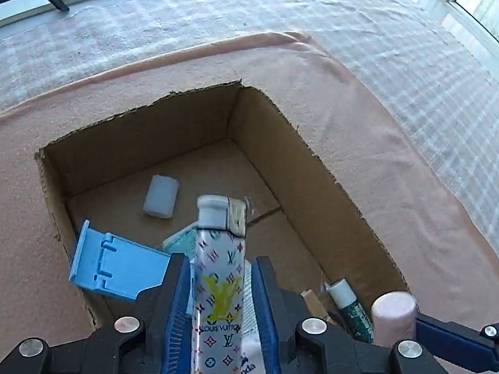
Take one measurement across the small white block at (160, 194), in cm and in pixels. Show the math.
Physical size ≈ 3.1 cm
Endpoints: (156, 217), (165, 176)
Size in pixels = √((165 - 156)² + (217 - 176)²) = 42 px
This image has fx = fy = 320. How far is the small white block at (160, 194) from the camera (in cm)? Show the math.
Distance = focal length × physical size / size in pixels = 320 × 3.1 / 42 = 23.6 cm
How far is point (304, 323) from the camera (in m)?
0.08
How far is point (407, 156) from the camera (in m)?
0.34
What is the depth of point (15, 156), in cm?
23.7
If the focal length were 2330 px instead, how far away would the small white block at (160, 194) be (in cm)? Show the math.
Distance = focal length × physical size / size in pixels = 2330 × 3.1 / 42 = 172.0 cm
